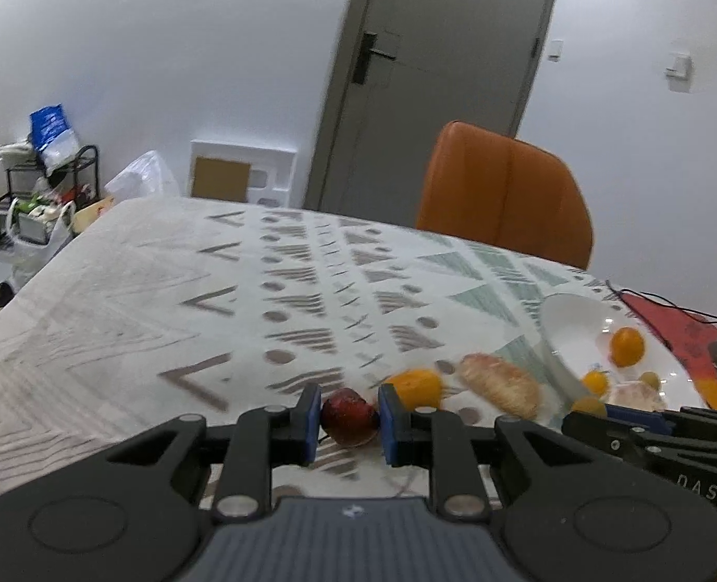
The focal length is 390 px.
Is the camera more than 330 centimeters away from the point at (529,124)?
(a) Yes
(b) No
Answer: (b)
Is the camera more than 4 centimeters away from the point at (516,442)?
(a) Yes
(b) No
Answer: (a)
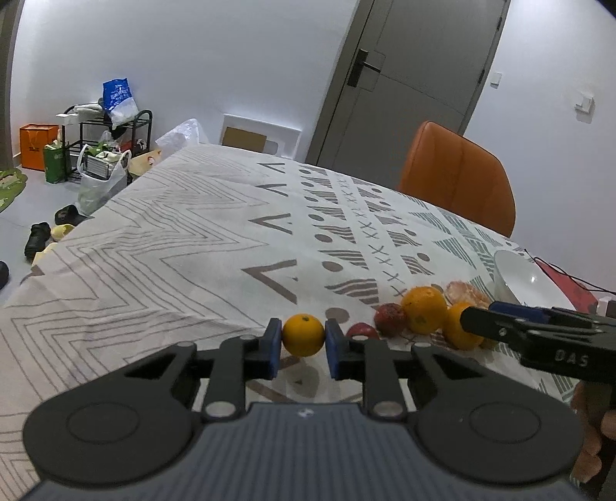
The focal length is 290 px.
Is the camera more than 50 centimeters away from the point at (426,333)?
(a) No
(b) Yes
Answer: (a)
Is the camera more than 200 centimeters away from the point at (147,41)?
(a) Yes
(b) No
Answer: (b)
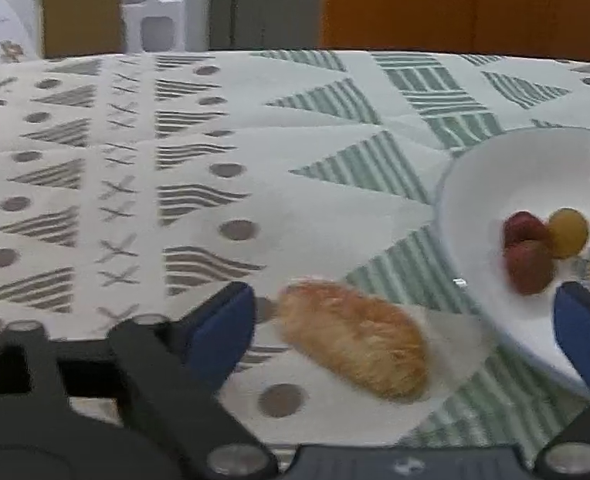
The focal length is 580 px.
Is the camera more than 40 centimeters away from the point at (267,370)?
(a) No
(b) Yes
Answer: (a)
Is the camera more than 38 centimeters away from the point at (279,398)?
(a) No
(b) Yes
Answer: (a)
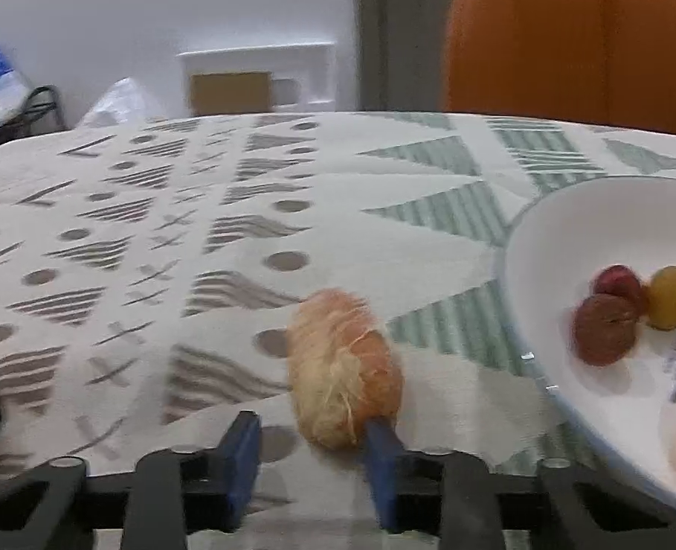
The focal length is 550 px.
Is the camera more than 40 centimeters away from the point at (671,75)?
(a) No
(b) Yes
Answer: (b)
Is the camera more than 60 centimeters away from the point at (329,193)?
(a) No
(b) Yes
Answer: (a)
